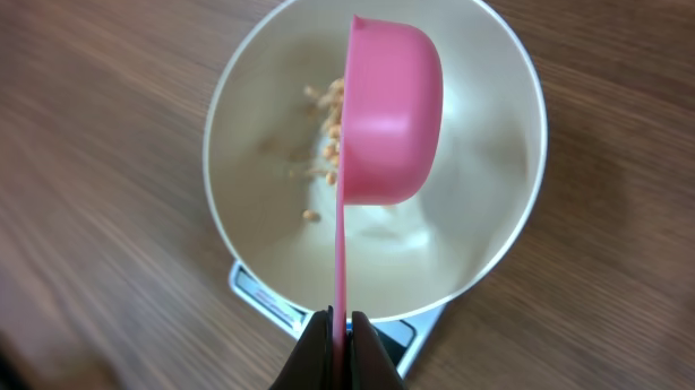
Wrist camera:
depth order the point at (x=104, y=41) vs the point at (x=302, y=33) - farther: The point at (x=104, y=41)
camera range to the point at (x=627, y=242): 8.6 in
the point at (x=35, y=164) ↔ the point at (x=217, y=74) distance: 10.6 in
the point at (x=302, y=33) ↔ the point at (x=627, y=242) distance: 8.9 in
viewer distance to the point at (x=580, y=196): 9.0 in
